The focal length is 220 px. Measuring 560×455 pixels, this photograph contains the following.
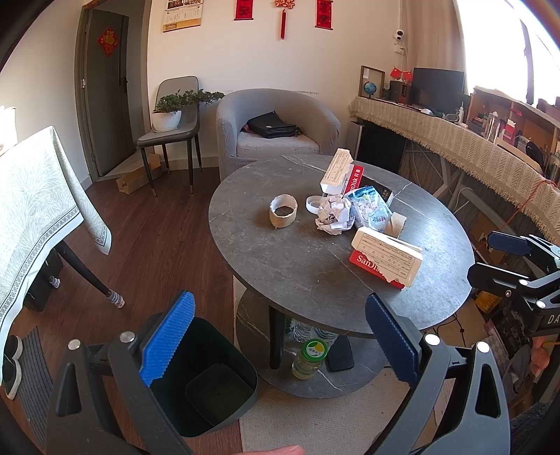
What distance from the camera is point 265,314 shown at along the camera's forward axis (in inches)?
23.68

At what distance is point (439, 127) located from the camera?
0.755 meters

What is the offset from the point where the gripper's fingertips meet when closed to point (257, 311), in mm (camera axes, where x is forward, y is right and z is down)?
(477, -61, 201)

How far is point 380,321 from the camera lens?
0.088 m

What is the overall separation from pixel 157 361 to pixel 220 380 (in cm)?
62.4

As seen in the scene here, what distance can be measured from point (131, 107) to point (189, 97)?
1.622 m

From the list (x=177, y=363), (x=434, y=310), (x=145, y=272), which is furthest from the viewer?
(x=145, y=272)

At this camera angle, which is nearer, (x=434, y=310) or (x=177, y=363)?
(x=434, y=310)

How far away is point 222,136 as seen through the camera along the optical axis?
1.041m

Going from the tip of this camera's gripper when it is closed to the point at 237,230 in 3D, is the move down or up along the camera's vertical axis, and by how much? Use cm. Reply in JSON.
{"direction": "up", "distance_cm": 3.7}

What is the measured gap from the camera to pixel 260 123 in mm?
1346

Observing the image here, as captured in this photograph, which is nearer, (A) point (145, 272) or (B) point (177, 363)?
(B) point (177, 363)

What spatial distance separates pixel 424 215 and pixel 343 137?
162.9 cm

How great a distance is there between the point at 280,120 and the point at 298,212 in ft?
4.490

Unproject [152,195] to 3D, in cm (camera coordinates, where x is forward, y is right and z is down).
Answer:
(139.2, -93.7, -27.3)

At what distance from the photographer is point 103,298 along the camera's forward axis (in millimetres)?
696

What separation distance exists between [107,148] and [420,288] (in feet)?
9.191

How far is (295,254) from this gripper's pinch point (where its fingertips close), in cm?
12.4

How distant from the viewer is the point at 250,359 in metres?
0.491

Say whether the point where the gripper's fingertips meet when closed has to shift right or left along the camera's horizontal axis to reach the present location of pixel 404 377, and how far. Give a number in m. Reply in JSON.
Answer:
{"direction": "right", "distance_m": 0.048}

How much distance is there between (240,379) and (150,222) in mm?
1022

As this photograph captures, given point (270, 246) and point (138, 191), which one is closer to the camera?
point (270, 246)

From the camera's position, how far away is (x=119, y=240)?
99.4cm

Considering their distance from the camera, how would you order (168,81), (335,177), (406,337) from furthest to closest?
(168,81), (335,177), (406,337)

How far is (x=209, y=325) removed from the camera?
1.342 feet

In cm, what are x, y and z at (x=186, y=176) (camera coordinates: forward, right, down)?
(163.0, -76.2, -46.3)

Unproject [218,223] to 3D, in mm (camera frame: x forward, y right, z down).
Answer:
(293, -83, -13)
